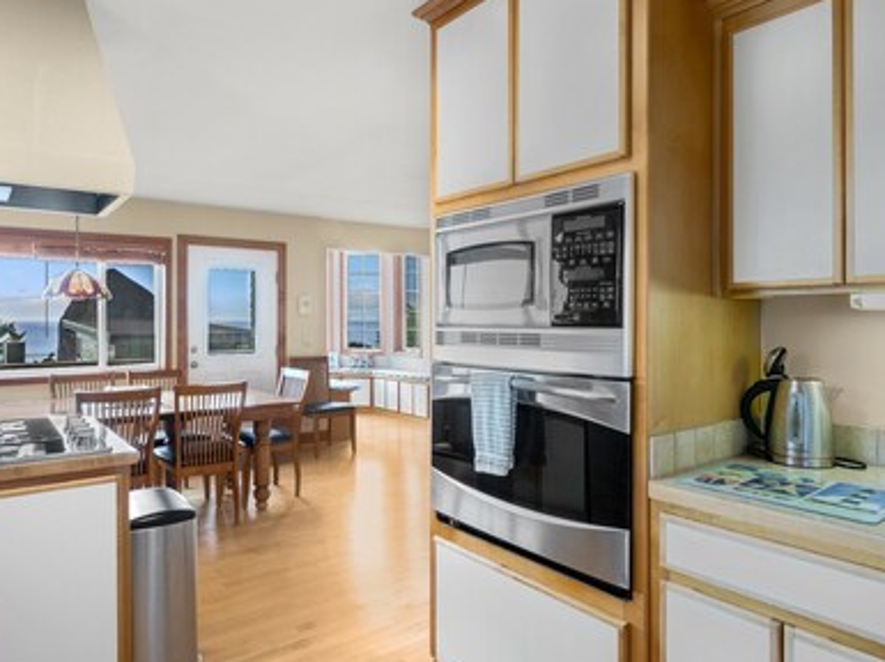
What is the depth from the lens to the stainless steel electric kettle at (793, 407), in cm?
173.0
